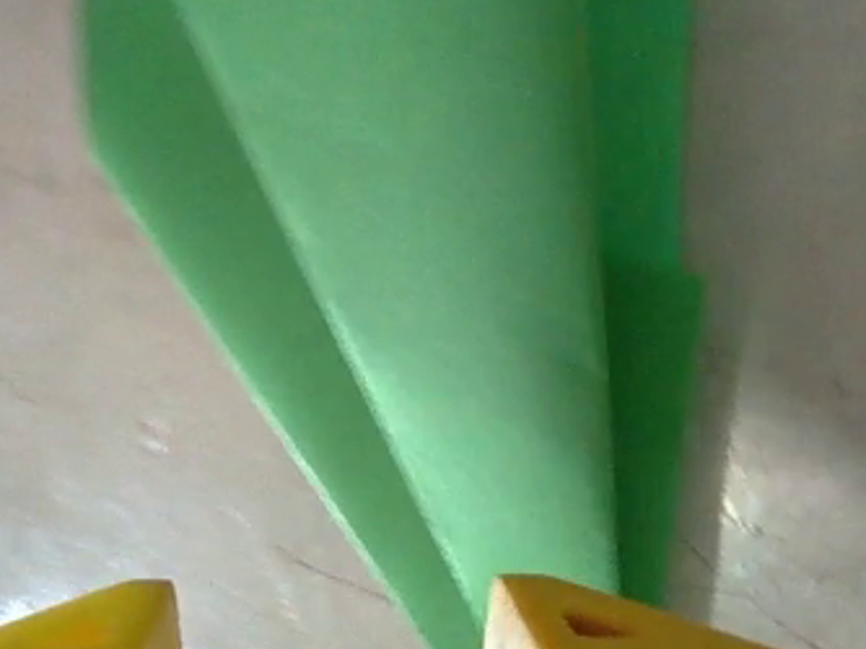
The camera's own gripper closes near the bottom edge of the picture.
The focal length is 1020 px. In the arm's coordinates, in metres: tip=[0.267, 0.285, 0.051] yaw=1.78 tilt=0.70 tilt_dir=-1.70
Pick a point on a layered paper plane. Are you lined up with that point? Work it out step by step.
Layered paper plane: pixel (405, 92)
Where the gripper would land if lowered straight down: (548, 464)
Offset right in the image ~ -0.021 m
Offset up in the image ~ 0.044 m
Image right, in the arm's axes = (cos(yaw), sin(yaw)) = (cos(1.78), sin(1.78)) = (-0.208, 0.978)
Image up, in the arm's axes = (-sin(yaw), cos(yaw)) = (-0.978, -0.208)
Move = offset right * image right + offset up * image up = -0.021 * (-0.208, 0.978) + 0.044 * (-0.978, -0.208) = (-0.039, -0.030) m
Goal = tip + move = (0.267, 0.285) + (-0.039, -0.030) = (0.228, 0.255) m
Length of the move = sqrt((-0.039)**2 + (-0.030)**2) = 0.049 m
Lined up (within 0.02 m)? 0.049 >= 0.02, so no
